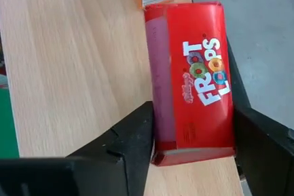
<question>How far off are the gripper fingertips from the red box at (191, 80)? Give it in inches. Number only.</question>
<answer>1</answer>
